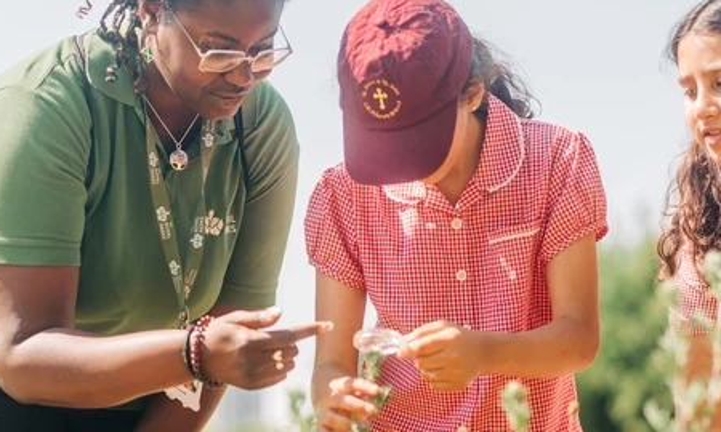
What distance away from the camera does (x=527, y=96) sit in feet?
11.4

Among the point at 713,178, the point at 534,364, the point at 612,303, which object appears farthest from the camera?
the point at 612,303

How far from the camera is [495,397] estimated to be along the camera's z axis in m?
3.11

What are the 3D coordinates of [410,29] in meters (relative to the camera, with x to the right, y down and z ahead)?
(0.12, -0.43, 2.91)

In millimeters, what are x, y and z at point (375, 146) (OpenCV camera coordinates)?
(36, -165, 2957)

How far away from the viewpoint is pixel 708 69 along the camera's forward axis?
315cm

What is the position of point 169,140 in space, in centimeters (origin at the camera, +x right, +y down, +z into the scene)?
(-51, -20, 338)

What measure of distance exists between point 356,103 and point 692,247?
1.02m

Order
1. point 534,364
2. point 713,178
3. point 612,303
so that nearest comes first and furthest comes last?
point 534,364 < point 713,178 < point 612,303

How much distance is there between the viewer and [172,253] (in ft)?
11.0

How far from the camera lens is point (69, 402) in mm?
2987

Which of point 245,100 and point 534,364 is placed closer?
point 534,364

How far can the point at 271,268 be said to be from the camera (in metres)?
3.75

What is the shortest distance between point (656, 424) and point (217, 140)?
209 cm

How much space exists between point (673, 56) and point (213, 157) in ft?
4.25

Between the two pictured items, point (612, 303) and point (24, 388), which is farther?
point (612, 303)

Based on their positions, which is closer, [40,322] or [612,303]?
[40,322]

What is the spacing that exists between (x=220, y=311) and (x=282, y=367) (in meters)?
1.00

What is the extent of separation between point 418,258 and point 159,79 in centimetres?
84

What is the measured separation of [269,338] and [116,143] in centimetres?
86

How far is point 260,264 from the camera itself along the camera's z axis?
371 cm

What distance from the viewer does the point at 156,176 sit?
3.31 m

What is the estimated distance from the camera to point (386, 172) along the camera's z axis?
9.65ft
